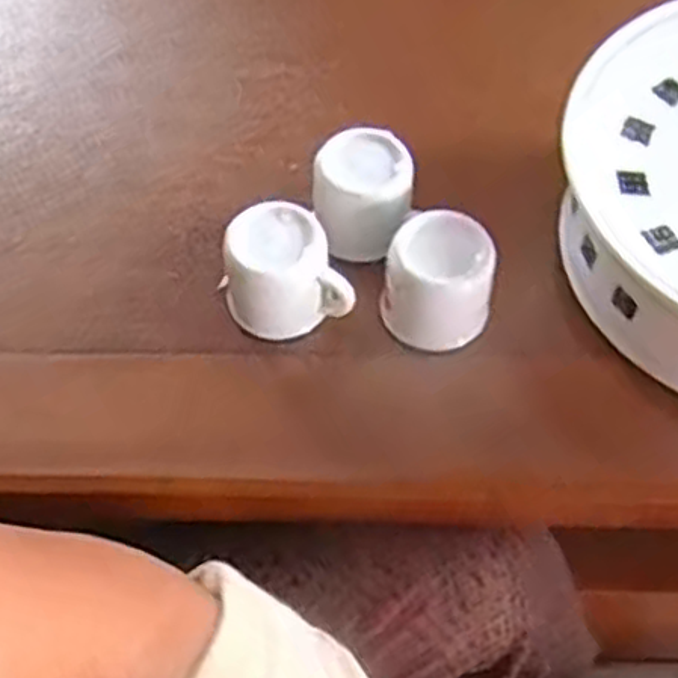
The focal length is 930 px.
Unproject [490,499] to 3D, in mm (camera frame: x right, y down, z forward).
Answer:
(72, 78, 448)

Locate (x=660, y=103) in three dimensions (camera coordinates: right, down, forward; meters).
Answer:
(0.161, -0.117, 0.484)

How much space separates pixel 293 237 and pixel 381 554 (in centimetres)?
16.2

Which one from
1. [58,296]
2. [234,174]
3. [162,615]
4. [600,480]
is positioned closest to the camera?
[162,615]

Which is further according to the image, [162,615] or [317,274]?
[317,274]

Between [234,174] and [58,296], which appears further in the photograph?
[234,174]

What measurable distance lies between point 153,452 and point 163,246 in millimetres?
122

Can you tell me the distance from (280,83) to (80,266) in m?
0.18

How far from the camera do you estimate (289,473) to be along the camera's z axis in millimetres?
451

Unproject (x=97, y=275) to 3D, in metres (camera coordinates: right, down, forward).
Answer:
(-0.132, -0.034, 0.502)

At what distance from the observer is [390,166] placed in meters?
0.48

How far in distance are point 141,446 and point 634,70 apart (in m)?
0.31

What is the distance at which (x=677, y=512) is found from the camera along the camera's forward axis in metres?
0.44

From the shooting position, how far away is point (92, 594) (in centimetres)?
24.7

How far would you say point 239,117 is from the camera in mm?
572

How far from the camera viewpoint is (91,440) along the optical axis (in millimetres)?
456

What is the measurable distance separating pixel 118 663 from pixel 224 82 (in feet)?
1.39

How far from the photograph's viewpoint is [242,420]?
1.514 feet

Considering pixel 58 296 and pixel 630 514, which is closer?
pixel 630 514

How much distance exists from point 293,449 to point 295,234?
105 mm

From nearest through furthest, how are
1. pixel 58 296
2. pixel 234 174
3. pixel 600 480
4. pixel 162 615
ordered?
pixel 162 615, pixel 600 480, pixel 58 296, pixel 234 174

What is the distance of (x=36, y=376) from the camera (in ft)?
1.55

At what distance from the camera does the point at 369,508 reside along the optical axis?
0.45 metres
